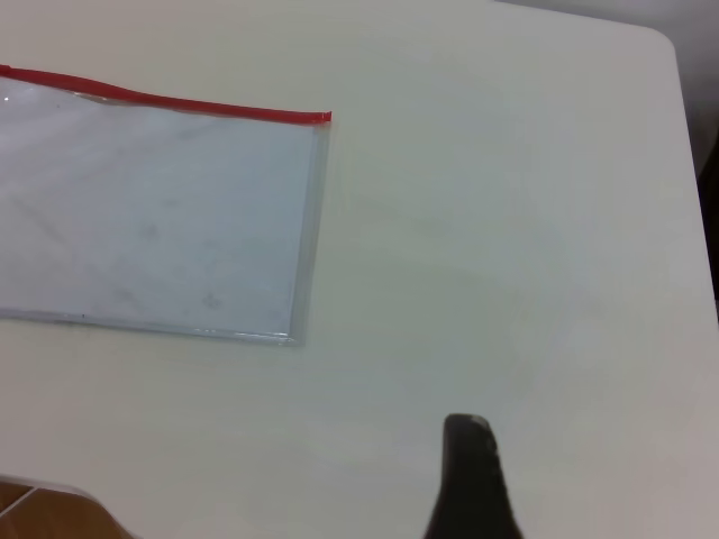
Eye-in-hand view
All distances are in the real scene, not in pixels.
(1) I'm wondering how far point (61, 247) is from point (333, 266).
Solution: 0.21m
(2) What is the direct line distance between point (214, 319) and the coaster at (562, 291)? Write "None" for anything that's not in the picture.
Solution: None
(3) At which pixel can you see the bag, and how far away, in metres? Write "None" for anything that's not in the picture.
Solution: (147, 225), 0.55m
(4) What's the camera depth reading for point (454, 374)?
Solution: 0.51m
